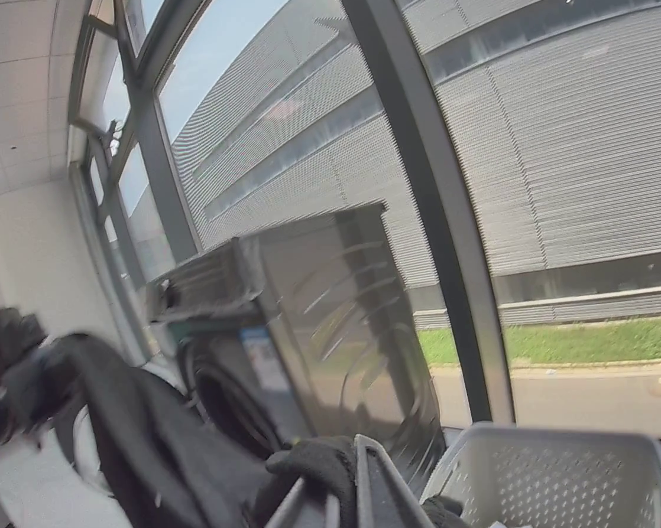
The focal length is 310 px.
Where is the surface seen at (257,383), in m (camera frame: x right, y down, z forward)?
(-0.124, 0.198, 0.488)

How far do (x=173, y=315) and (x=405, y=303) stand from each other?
1.681 feet

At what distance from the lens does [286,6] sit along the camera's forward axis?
2.930 ft

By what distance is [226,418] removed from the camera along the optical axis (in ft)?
2.550

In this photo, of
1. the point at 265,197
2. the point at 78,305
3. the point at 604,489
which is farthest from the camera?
the point at 78,305

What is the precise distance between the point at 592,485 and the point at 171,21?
231.0cm

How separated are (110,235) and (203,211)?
2812 mm

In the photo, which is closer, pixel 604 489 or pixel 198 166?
pixel 604 489

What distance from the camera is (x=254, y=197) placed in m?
1.279

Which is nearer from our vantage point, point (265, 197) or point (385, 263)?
point (385, 263)

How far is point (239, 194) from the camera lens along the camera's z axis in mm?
1352

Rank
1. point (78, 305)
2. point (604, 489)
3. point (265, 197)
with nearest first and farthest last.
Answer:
point (604, 489)
point (265, 197)
point (78, 305)

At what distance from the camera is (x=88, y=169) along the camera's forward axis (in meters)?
3.495

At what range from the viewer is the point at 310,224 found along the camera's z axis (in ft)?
1.669

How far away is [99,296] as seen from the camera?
12.168ft

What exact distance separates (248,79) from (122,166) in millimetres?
2149

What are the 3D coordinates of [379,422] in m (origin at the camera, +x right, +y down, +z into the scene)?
(0.093, 0.310, 0.551)

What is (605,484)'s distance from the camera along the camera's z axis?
0.357 m

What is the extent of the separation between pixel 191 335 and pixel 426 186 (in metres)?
0.578

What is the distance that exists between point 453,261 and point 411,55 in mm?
493

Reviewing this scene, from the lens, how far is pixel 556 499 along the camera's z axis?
433mm

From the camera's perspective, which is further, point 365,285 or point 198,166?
point 198,166

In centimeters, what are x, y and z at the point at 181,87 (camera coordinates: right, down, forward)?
(-82.7, -97.9, 148.4)
